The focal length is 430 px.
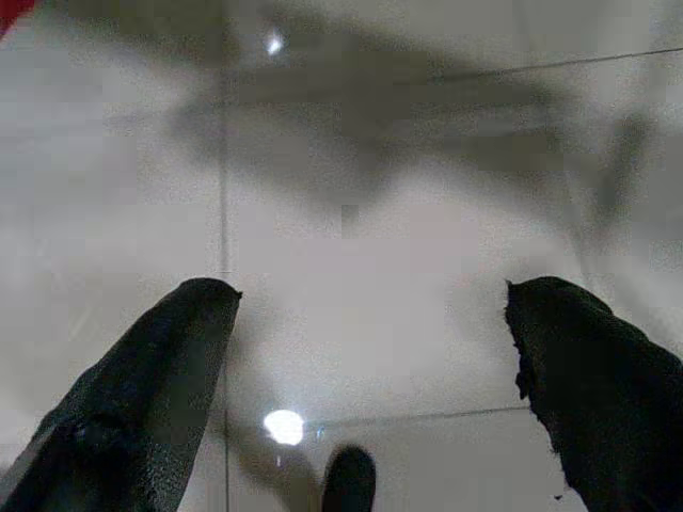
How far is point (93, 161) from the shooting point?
0.81 metres

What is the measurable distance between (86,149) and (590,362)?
941 millimetres

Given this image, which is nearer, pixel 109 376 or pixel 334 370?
pixel 109 376

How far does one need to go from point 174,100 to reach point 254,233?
33.1 centimetres

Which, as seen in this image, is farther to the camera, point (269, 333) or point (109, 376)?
point (269, 333)

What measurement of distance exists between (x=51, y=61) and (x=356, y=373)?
0.89 meters

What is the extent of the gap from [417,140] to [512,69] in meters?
0.23

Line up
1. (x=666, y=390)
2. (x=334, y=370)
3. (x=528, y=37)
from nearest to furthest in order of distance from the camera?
(x=666, y=390) → (x=334, y=370) → (x=528, y=37)

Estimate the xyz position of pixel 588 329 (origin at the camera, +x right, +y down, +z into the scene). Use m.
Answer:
(0.045, 0.014, 0.078)

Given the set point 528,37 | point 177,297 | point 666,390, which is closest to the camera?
point 666,390

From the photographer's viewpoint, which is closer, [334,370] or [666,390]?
[666,390]

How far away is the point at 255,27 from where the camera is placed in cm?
86.0

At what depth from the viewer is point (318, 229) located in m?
0.72

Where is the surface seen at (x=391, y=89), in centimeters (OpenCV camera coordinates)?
(9.7, -31.0, 81.9)

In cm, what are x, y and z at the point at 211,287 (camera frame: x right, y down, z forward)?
(-2.7, 0.8, 9.2)

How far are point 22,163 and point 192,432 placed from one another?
38.53 inches

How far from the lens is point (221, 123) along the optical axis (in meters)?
0.81

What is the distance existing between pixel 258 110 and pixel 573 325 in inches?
31.97

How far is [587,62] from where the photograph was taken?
80.7 centimetres

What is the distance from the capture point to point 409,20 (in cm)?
84.5

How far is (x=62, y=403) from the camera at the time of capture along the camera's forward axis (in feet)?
0.21

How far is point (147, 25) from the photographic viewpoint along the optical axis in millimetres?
890

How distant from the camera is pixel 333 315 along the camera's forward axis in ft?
2.17
